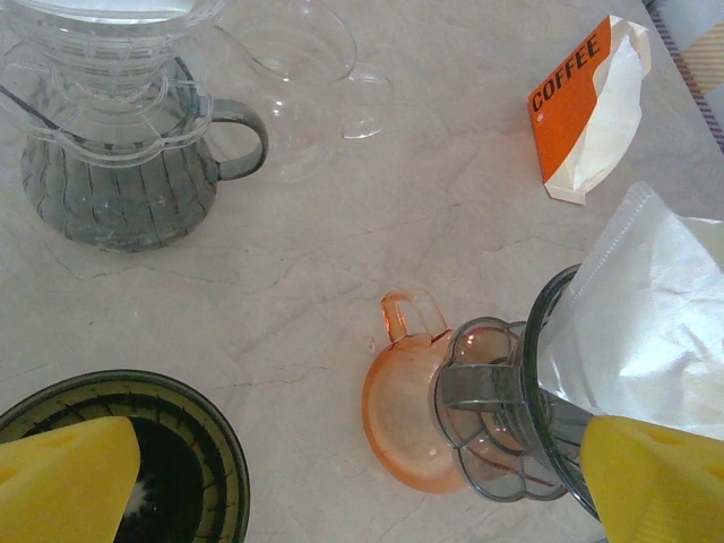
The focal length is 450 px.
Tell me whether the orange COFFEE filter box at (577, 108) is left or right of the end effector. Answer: right
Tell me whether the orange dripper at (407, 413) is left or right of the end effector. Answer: right
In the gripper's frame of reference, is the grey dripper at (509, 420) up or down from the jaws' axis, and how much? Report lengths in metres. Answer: down 0.059m
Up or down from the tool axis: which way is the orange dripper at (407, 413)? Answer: down
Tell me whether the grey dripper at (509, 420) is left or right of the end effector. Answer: right
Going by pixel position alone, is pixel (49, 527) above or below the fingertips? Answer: below
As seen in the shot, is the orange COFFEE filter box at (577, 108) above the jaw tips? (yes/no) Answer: yes
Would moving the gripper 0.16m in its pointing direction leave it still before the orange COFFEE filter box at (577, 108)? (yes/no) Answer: yes
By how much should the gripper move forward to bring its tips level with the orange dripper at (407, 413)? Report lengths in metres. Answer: 0.165m
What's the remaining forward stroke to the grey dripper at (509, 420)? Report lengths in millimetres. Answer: 66mm
